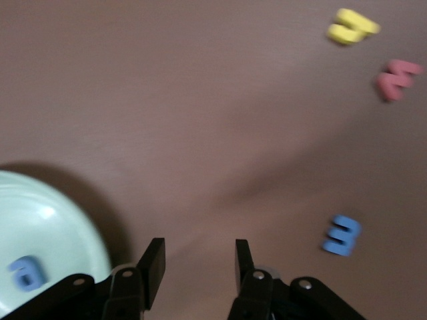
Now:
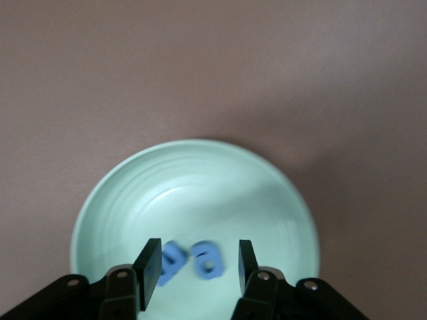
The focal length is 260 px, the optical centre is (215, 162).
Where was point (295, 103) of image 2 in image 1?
[89, 126]
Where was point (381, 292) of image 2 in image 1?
[197, 290]
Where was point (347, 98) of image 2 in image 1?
[136, 116]
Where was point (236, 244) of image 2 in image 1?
[53, 257]
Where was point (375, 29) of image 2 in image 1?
[153, 49]
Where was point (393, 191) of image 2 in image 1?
[194, 198]
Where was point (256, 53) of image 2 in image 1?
[45, 83]
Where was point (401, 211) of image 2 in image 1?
[204, 215]
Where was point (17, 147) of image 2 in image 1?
out of view
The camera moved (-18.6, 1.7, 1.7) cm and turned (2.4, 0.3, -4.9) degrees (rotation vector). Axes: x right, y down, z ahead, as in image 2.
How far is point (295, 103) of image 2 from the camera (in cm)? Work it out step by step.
In image 1: (89, 126)
Lens distortion: small
Without the rotation = (89, 126) rotated by (-2.4, -0.3, 4.9) degrees = (91, 126)
Disparity in x = 91 - 295 = -204 px
Pixels from centre = 91 - 215 = -124 px
Depth = (focal length * move right - pixels from centre * move ahead) / disparity = (260 * (-18.6) - (-124) * 1.7) / (-204) = (-4836 - (-210.8)) / (-204) = -4625.2 / (-204) = 22.7 cm
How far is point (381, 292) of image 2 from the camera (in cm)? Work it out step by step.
In image 1: (197, 290)
Lens distortion: small
Without the rotation = (197, 290) rotated by (-2.4, -0.3, 4.9) degrees = (184, 302)
Disparity in x = 184 - 381 = -197 px
Pixels from centre = 184 - 215 = -31 px
Depth = (focal length * move right - pixels from centre * move ahead) / disparity = (260 * (-18.6) - (-31) * 1.7) / (-197) = (-4836 - (-52.7)) / (-197) = -4783.3 / (-197) = 24.3 cm
